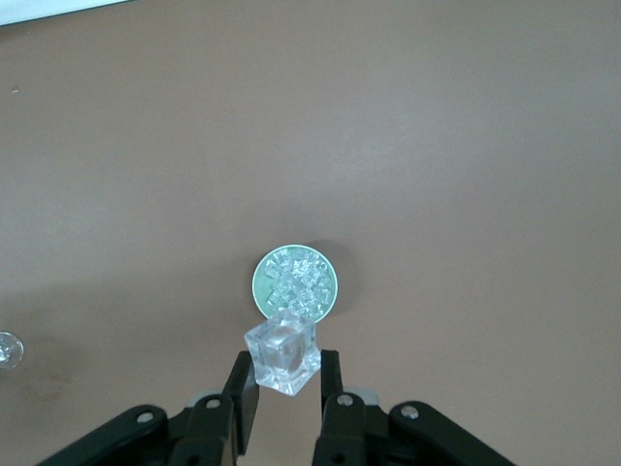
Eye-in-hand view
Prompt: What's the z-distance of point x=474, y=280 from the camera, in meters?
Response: It's about 0.636 meters away.

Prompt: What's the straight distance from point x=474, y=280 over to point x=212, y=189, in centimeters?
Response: 46.9 centimeters or so.

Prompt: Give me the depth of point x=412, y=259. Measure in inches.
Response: 25.0 inches or so.

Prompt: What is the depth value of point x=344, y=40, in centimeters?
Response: 59.7 centimeters.

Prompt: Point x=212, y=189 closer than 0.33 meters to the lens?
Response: no

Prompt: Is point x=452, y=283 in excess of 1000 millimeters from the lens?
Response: no

